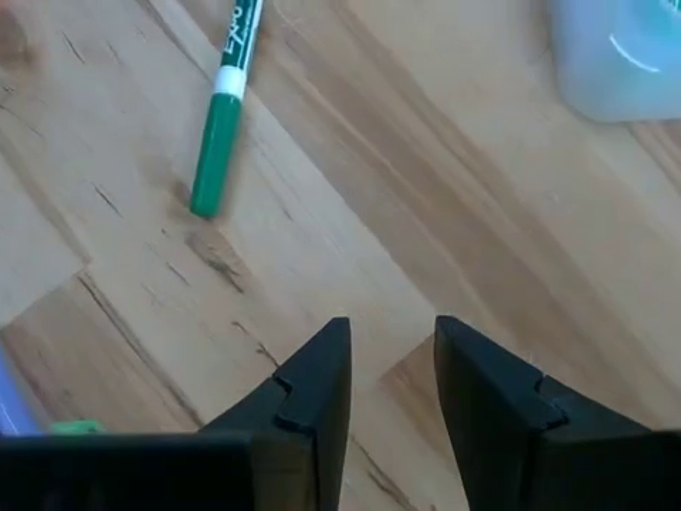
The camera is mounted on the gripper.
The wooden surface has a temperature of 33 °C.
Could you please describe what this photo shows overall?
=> The photo looks down on a wooden surface with a capped Expo marker lying near the top left and a pale, translucent object in the top right corner. Two dark gripper fingers reach in from the bottom, and small parts of a blue object and a green object show at the lower left.
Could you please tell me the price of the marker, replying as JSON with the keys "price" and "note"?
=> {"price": null, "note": "The price can't be told from the photo."}
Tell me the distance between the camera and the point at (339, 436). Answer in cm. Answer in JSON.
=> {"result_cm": 8.3}
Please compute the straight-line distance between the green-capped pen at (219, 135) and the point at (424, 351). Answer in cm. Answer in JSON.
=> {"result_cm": 10.9}
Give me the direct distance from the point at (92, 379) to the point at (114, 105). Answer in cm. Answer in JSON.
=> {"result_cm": 10.6}
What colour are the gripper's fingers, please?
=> The gripper's fingers are black.
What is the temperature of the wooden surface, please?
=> 33 °C
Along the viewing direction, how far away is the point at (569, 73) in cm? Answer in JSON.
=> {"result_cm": 16.8}
